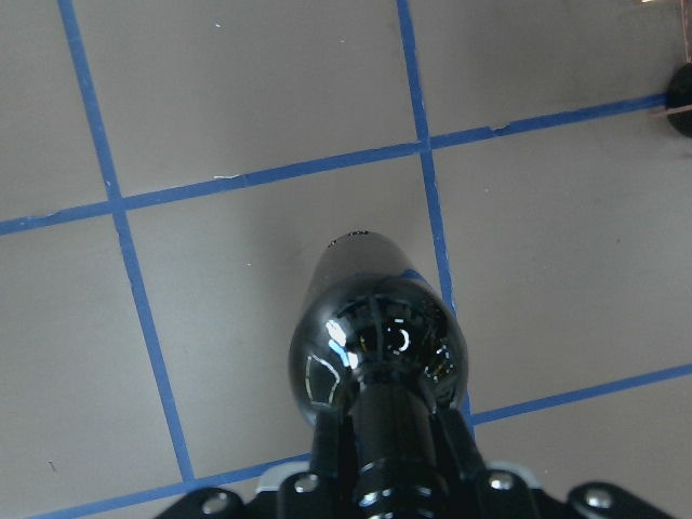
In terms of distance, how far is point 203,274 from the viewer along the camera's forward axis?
0.394 metres

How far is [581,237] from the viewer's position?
42.0 cm

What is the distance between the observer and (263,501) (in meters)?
0.114

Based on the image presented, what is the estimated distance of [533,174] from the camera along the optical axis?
0.408 meters

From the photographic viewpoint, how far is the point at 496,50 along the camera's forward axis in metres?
0.390

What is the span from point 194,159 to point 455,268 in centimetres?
22.5

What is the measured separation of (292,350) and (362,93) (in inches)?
9.83

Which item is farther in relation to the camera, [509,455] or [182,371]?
[509,455]

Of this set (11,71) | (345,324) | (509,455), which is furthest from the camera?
(509,455)

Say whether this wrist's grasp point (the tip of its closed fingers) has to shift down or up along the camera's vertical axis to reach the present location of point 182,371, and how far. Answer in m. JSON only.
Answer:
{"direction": "down", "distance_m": 0.033}

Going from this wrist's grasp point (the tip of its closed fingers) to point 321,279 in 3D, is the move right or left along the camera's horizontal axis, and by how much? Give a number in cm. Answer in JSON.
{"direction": "left", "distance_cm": 2.6}

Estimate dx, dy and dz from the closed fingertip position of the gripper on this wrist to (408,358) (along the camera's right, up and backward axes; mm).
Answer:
(8, 23, -15)

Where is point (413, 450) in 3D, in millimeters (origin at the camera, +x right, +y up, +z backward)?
(16, -48, -126)

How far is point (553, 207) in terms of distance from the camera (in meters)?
0.413

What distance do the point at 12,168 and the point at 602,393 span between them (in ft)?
1.692

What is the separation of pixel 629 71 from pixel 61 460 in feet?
1.835

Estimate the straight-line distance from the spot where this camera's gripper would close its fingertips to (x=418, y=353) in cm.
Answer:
3.3

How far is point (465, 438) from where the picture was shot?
13.8 cm

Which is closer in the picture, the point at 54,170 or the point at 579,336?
the point at 54,170

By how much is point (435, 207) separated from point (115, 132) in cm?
25.1

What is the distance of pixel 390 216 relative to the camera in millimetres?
402

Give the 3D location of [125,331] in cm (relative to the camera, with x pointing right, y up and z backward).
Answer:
(-17.8, -5.8, -39.6)

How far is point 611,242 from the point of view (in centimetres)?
42.3

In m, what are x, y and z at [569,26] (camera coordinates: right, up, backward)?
(0.172, 0.183, -0.392)

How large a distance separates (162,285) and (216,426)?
0.412 ft

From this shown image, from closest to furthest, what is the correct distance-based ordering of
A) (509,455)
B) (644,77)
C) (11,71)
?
(11,71) < (644,77) < (509,455)
